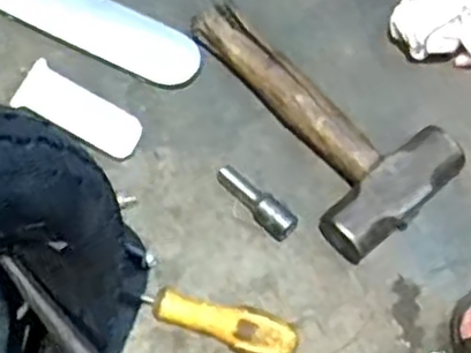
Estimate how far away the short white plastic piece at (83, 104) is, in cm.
70.8
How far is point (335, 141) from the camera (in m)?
0.68
